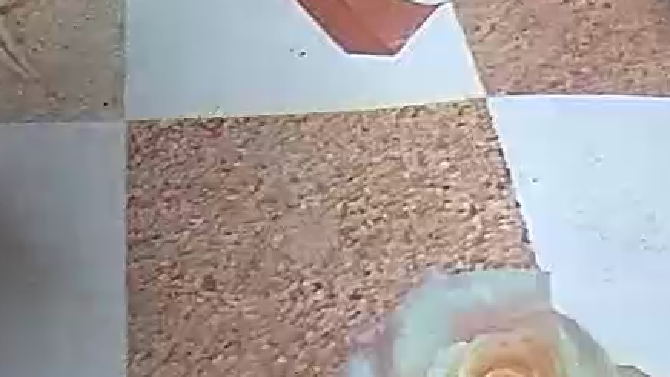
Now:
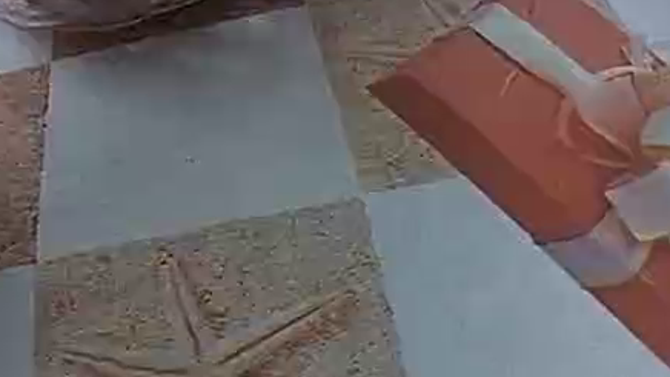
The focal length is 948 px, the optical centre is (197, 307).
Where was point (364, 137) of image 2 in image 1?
out of view
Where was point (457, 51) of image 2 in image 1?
out of view
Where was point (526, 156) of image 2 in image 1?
out of view
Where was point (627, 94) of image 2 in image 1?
out of view
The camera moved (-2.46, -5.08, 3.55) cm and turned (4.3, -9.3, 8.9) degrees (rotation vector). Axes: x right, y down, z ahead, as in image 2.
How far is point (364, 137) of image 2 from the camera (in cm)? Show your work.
Match in image 1: out of view, so can't triangulate
Depth by eye ≈ 17.8 cm
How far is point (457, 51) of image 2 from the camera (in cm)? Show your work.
Match in image 1: out of view, so can't triangulate
Depth by eye ≈ 18.6 cm
